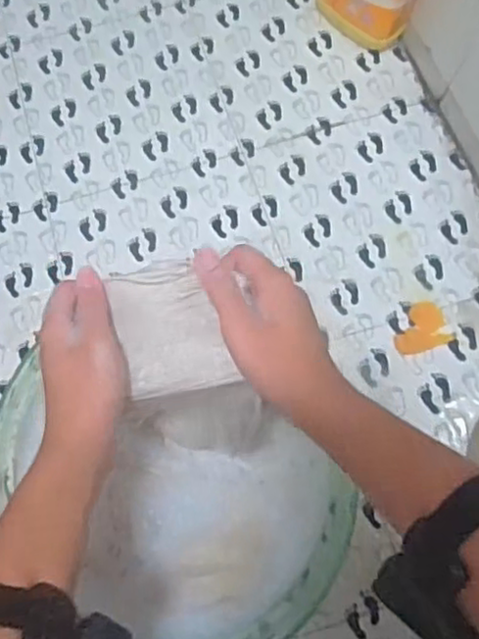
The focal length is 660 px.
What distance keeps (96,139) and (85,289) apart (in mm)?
556

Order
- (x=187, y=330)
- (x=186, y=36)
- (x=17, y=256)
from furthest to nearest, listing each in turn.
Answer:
(x=186, y=36) > (x=17, y=256) > (x=187, y=330)

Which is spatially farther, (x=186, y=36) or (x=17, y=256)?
(x=186, y=36)

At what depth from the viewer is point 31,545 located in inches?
14.46

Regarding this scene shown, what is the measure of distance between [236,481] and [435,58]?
2.175 ft

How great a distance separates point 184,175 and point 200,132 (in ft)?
0.254

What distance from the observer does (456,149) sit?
961 mm

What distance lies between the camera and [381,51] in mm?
995

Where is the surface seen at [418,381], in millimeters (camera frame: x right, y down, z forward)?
(221, 71, 881)

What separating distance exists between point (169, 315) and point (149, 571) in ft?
0.844

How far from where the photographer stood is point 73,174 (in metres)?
0.923

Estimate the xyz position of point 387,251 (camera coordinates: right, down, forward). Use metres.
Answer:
(0.198, -0.098, 0.920)

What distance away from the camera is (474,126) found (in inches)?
35.67

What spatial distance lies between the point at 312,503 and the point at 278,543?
46mm

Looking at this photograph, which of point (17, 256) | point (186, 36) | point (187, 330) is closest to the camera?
point (187, 330)

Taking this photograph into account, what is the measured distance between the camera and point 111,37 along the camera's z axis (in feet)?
3.222

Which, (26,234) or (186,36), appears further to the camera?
(186,36)

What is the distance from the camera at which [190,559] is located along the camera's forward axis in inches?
24.25

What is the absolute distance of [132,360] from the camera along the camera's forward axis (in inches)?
18.64

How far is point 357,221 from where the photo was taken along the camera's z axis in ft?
3.049

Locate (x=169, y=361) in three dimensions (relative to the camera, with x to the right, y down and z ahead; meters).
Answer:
(-0.051, 0.027, 0.473)

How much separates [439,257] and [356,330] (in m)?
0.156
